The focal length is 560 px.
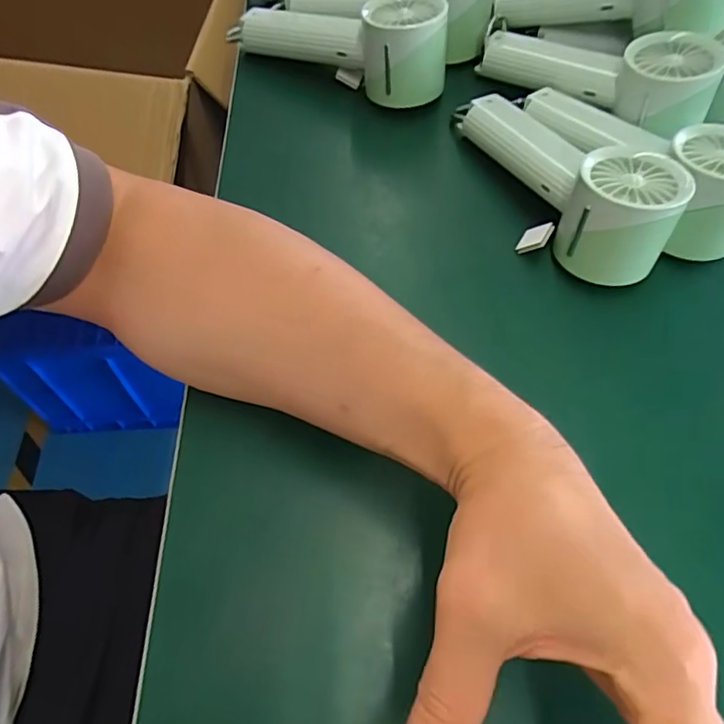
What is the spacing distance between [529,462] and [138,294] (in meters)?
0.20

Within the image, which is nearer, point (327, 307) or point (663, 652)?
point (663, 652)

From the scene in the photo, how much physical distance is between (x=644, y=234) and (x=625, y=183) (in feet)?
0.11

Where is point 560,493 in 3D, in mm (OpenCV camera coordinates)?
(69, 46, 198)

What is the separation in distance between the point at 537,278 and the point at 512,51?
0.664ft

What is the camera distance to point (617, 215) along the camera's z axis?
12.56 inches

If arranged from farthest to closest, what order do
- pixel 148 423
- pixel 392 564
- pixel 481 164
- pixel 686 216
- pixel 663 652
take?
pixel 148 423
pixel 481 164
pixel 686 216
pixel 392 564
pixel 663 652

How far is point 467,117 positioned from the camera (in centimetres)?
41.9

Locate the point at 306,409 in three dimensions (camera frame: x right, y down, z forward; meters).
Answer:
(-0.027, 0.023, 0.272)

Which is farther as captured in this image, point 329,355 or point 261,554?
point 261,554

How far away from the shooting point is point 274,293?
0.25 metres

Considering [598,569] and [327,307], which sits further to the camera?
[327,307]

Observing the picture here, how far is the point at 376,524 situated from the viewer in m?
0.29

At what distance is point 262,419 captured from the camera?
0.31 meters

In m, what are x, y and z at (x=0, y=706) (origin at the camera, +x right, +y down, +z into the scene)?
(-0.198, 0.189, 0.303)

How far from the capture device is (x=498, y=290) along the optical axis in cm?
38.0

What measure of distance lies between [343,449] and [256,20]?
0.37 meters

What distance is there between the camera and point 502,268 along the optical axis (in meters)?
0.38

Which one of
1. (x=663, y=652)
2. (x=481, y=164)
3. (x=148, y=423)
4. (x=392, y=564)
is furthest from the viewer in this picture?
(x=148, y=423)

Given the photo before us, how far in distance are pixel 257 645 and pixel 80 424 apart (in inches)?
38.30

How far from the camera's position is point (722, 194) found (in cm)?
33.0

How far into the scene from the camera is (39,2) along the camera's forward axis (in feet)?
2.99

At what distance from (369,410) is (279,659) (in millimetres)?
126
